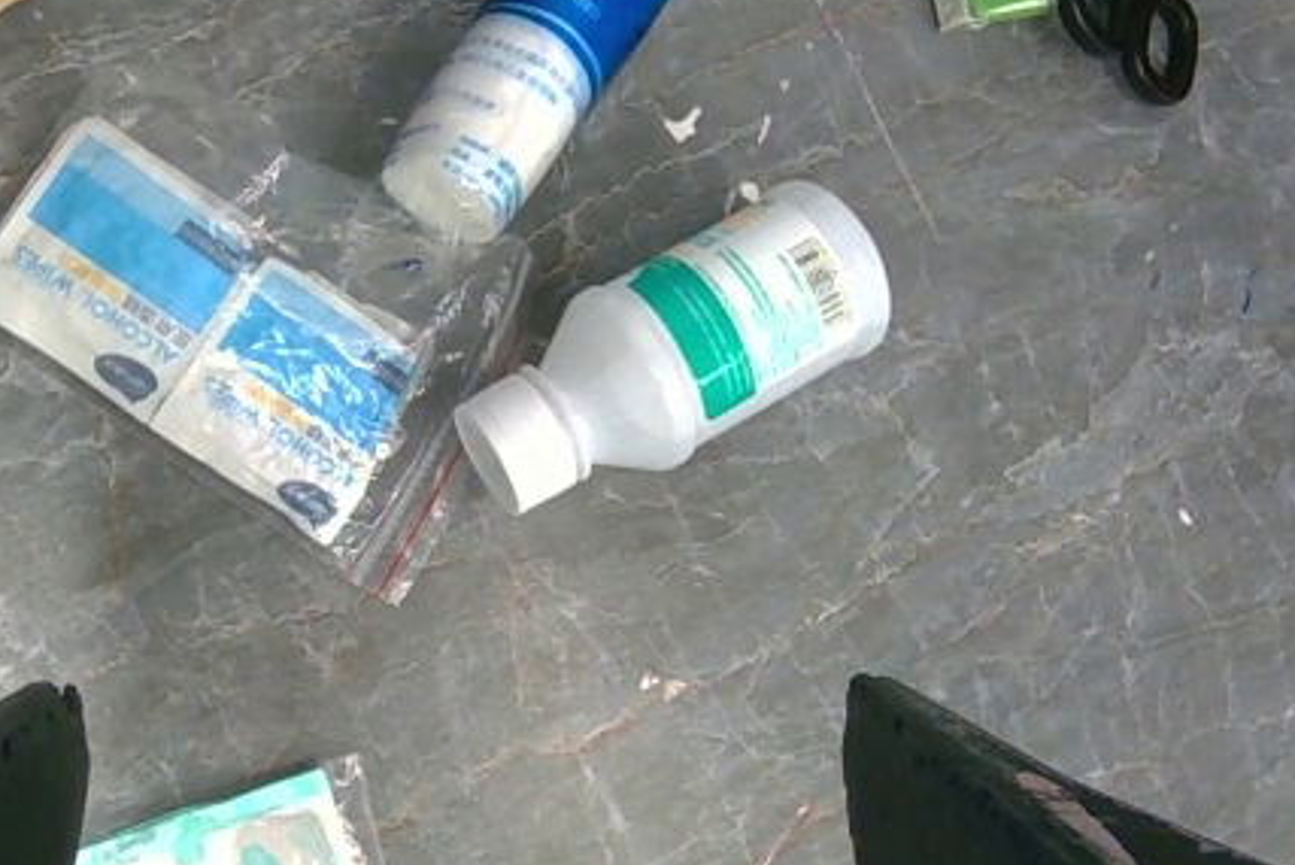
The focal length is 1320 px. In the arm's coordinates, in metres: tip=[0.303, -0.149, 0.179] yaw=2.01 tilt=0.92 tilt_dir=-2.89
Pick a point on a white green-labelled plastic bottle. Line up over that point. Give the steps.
White green-labelled plastic bottle: pixel (692, 341)
Where the gripper would land: (306, 630)
Error right in the image ≈ 0.081 m
Error up in the image ≈ 0.064 m
Image right, in the arm's axes = (cos(yaw), sin(yaw)) = (cos(2.01), sin(2.01)) = (-0.425, 0.905)
Image up, in the arm's axes = (-sin(yaw), cos(yaw)) = (-0.905, -0.425)
Move = error right * image right + error up * image up = 0.081 * (-0.425, 0.905) + 0.064 * (-0.905, -0.425) = (-0.092, 0.046) m
New position = tip + move = (0.303, -0.149) + (-0.092, 0.046) = (0.211, -0.103) m
Distance to move = sqrt((-0.092)^2 + 0.046^2) = 0.103 m
Lined up before moving (within 0.02 m)? 0.103 >= 0.02, so no
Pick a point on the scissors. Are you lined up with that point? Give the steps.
Scissors: pixel (1129, 19)
Where the gripper would land: (306, 630)
Error right in the image ≈ 0.219 m
Error up in the image ≈ 0.159 m
Image right, in the arm's axes = (cos(yaw), sin(yaw)) = (cos(2.01), sin(2.01)) = (-0.425, 0.905)
Image up, in the arm's axes = (-sin(yaw), cos(yaw)) = (-0.905, -0.425)
Move = error right * image right + error up * image up = 0.219 * (-0.425, 0.905) + 0.159 * (-0.905, -0.425) = (-0.237, 0.131) m
New position = tip + move = (0.303, -0.149) + (-0.237, 0.131) = (0.066, -0.018) m
Distance to move = sqrt((-0.237)^2 + 0.131^2) = 0.271 m
Lined up (within 0.02 m)? 0.271 >= 0.02, so no
